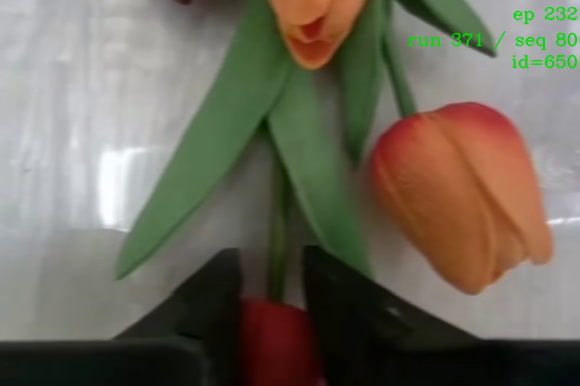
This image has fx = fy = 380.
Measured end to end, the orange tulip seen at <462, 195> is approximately 44 millimeters.
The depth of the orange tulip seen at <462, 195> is 87 millimeters.
